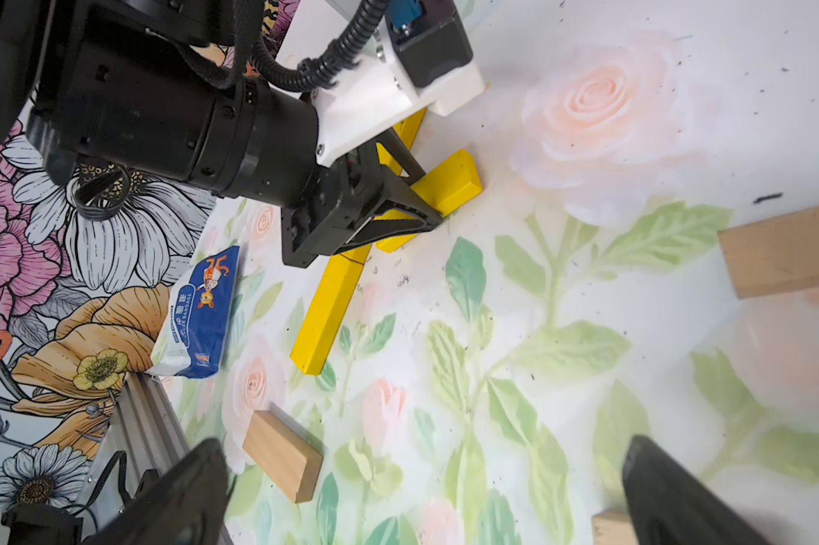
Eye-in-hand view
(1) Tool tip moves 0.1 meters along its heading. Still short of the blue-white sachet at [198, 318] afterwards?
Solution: Yep
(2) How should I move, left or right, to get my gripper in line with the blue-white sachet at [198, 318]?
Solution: left
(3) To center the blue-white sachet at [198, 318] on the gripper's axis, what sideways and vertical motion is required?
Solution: Left by 0.253 meters, down by 0.207 meters
